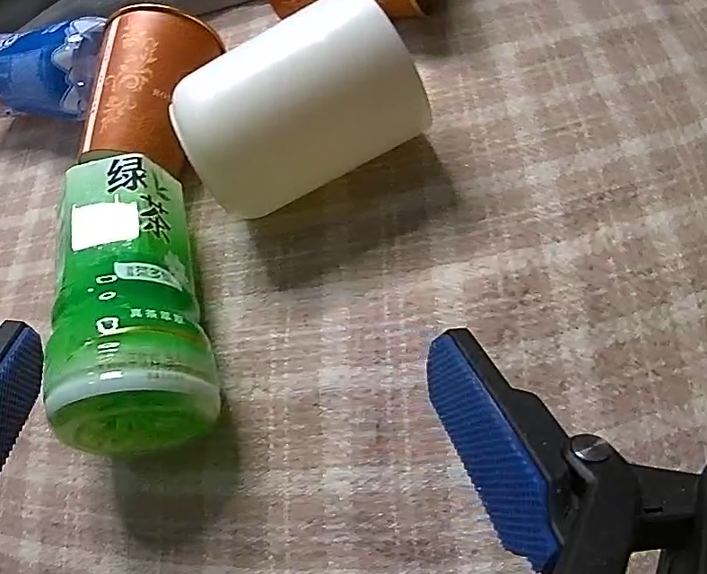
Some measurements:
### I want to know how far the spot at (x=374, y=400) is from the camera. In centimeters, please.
About 20.6 centimeters.

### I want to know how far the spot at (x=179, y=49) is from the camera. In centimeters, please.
About 24.7 centimeters.

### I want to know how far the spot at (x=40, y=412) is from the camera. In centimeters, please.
About 23.3 centimeters.

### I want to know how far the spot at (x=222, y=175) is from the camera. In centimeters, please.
About 20.9 centimeters.

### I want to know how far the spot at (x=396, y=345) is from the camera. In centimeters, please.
About 21.4 centimeters.

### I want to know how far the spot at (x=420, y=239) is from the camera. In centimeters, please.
About 23.2 centimeters.

